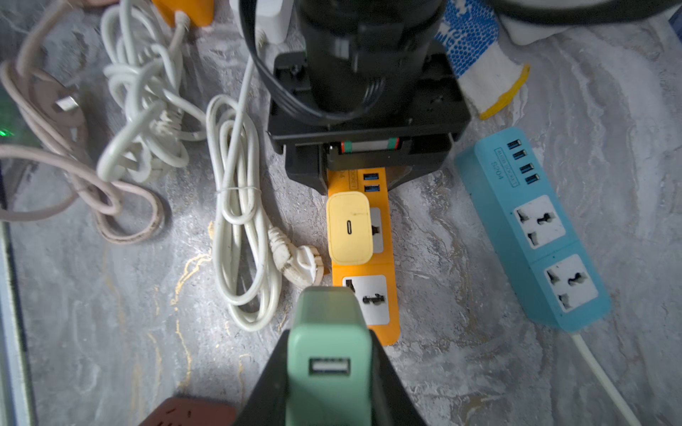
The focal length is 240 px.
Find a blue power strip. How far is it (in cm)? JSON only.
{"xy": [555, 280], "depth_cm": 19.4}
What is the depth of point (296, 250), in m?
0.191
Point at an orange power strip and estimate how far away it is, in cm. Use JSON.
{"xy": [370, 278], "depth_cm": 18.1}
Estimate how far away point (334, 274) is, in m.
0.181
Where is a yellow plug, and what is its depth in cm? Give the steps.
Pixel: (349, 222)
Edges: (327, 230), (371, 226)
Apparent size = sqrt((371 - 327)^2 + (230 - 226)^2) = 44 px
Real size ≈ 2.7 cm
Depth = focal length * real size / apparent size = 240 * 2.7 / 44 = 14.7 cm
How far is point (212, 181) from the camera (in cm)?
21.8
